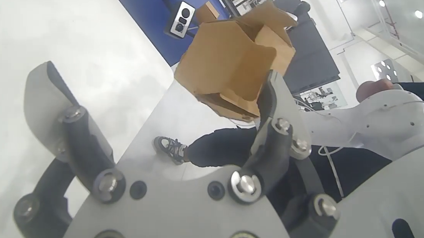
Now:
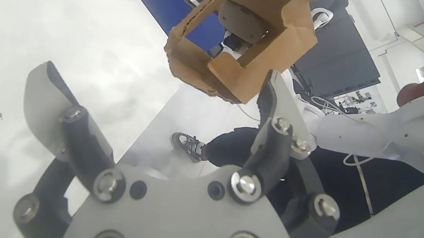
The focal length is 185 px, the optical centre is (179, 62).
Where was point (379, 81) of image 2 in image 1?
[339, 78]
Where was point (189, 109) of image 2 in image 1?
[170, 112]
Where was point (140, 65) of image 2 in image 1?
[127, 73]
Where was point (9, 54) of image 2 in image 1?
out of view
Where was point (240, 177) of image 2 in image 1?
on the gripper
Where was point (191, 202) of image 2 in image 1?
on the gripper
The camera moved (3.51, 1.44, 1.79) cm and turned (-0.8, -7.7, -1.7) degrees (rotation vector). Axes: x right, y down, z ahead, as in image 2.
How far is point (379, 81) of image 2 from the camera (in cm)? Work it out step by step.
Match in image 1: (339, 78)
Lens distortion: too large to triangulate
Depth by eye ~ 345.4 cm
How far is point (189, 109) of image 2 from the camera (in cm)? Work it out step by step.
Match in image 1: (170, 112)
Lens distortion: small
Corrected for the turn = (170, 112) rotated by (0.8, 7.7, 1.7) degrees = (193, 109)
Shift in x = 193 - 189 = 4 px, too small to triangulate
Depth by eye ~ 158.6 cm
